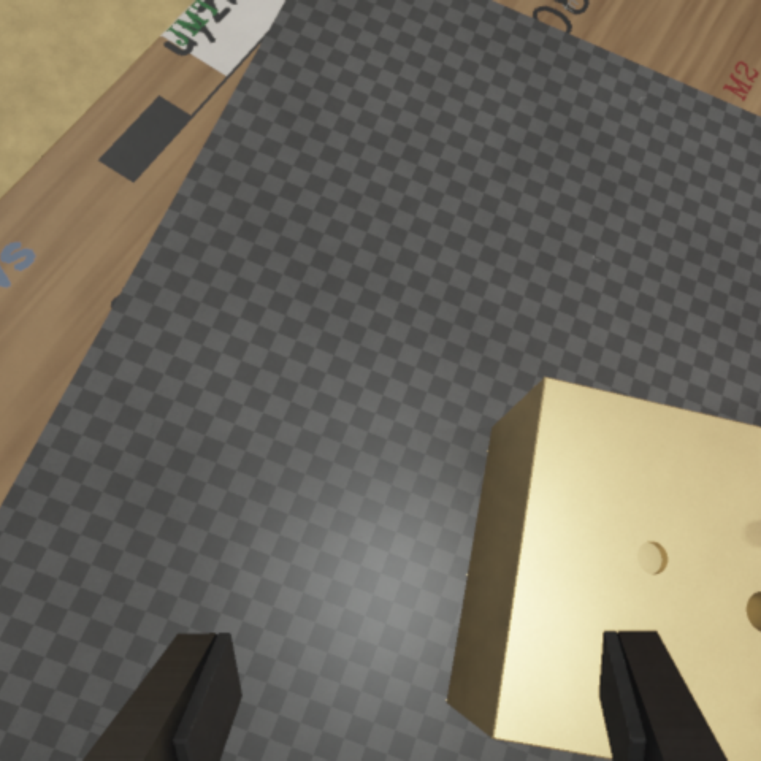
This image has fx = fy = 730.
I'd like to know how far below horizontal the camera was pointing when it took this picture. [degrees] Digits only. 73
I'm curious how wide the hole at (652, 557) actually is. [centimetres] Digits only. 1.0
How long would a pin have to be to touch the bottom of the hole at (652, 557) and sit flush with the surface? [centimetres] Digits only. 0.4
